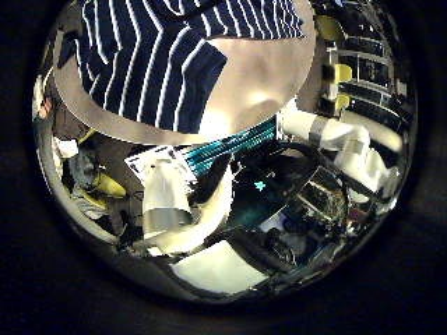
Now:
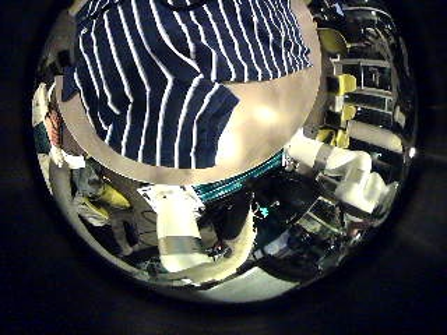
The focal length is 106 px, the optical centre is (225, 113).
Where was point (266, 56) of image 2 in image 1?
[257, 17]
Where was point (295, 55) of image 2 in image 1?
[288, 23]
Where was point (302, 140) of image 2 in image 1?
[295, 112]
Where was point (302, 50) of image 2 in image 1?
[295, 20]
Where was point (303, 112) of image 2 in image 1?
[296, 80]
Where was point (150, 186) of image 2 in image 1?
[137, 155]
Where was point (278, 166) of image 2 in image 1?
[272, 140]
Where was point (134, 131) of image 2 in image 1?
[120, 80]
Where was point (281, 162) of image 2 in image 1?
[275, 136]
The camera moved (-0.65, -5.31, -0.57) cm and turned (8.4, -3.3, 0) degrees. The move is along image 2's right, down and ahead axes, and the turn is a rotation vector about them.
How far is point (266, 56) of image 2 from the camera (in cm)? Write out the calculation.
Same point in image 1: (257, 17)
Lens distortion: too large to triangulate
Estimated depth ≈ 18.8 cm
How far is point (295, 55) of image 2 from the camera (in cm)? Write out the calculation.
Same point in image 1: (288, 23)
Lens distortion: too large to triangulate
Estimated depth ≈ 22.0 cm
